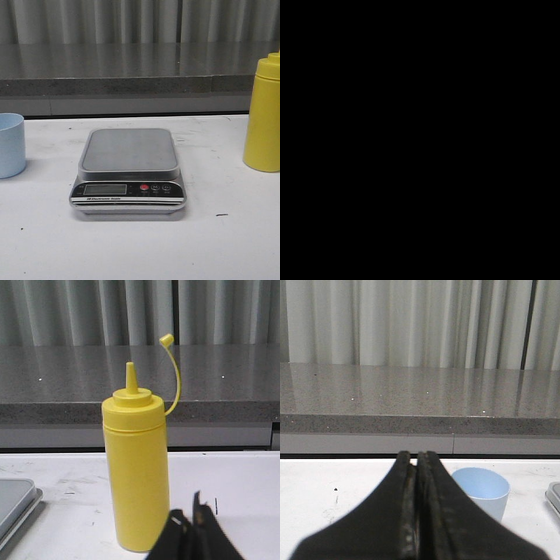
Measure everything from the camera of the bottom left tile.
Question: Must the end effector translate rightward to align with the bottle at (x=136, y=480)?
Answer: Nope

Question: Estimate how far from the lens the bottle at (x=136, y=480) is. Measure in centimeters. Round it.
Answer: The bottle at (x=136, y=480) sits about 34cm away.

